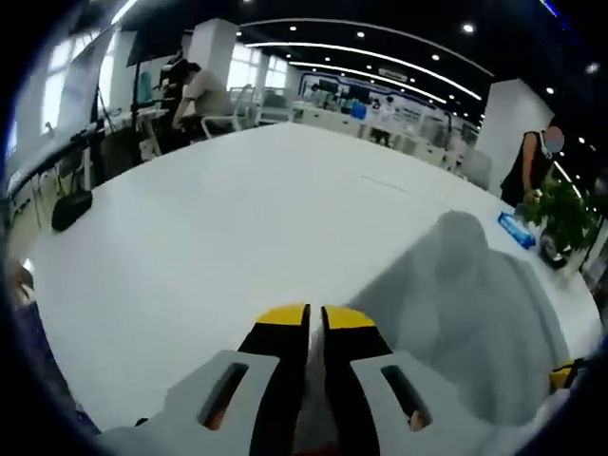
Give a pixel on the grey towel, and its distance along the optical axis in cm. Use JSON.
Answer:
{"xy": [465, 322], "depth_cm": 15.6}

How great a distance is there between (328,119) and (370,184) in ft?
7.552

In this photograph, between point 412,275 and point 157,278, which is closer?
point 157,278

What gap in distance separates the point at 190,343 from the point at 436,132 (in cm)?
376.8

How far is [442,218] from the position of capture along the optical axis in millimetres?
371

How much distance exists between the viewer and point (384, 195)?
405 millimetres

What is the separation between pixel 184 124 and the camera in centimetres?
136.0

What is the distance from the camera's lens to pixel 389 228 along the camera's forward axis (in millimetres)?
297

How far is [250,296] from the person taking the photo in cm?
16.2

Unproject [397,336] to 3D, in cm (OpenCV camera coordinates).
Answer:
(7.5, 10.1, 14.6)

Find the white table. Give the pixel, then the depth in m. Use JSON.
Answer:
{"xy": [208, 237], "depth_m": 0.211}

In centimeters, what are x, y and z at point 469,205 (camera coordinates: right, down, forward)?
(51.8, -5.4, 51.3)

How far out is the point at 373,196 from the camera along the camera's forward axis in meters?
0.390

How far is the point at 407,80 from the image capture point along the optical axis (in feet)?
13.934

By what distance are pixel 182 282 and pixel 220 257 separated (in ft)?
0.162

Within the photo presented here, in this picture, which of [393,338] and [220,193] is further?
[220,193]

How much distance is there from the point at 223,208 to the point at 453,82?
5.840m

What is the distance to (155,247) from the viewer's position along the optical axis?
178mm

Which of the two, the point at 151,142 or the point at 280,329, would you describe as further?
the point at 151,142
